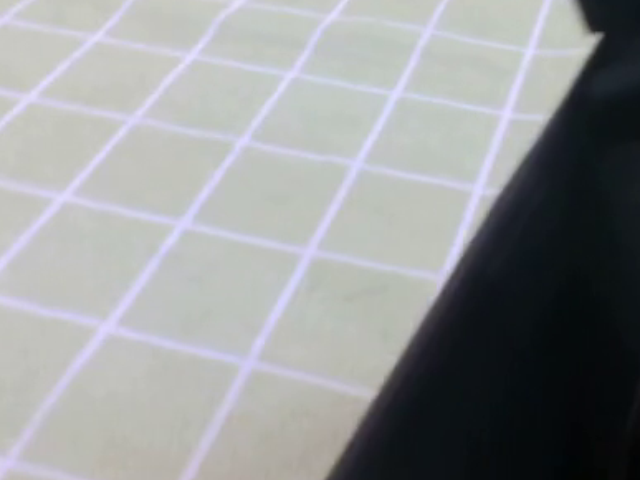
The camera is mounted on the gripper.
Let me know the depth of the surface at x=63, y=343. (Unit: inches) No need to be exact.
10 inches, roughly.
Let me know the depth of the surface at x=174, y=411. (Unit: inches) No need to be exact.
9 inches, roughly.
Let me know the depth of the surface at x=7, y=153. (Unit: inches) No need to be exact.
13 inches, roughly.
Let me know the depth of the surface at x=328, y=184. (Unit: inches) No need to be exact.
12 inches, roughly.
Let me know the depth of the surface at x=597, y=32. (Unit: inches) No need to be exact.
7 inches, roughly.
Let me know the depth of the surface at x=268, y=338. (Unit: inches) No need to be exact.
10 inches, roughly.
